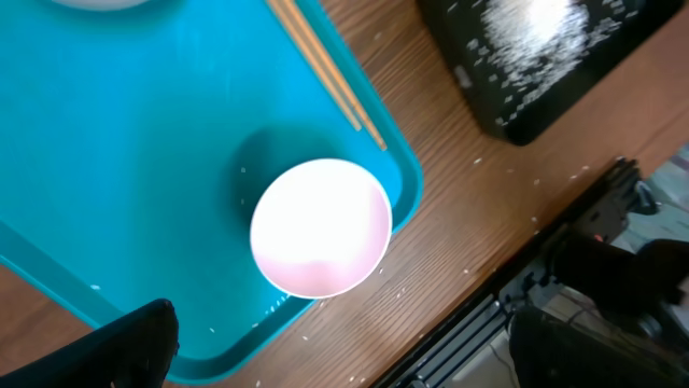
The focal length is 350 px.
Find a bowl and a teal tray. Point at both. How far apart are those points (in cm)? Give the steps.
Bowl: pixel (321, 220), depth ≈ 30.9 cm
Teal tray: pixel (164, 95), depth ≈ 26.8 cm
Difference in the image plane ≈ 15.4 cm
Depth difference = 30.9 − 26.8 = 4.1 cm
Total distance = √(difference in the image plane² + depth difference²) = √(15.4² + 4.1²) = 15.9 cm
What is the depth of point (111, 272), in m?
0.285
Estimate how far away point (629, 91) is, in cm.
42.8
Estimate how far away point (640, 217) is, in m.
0.468
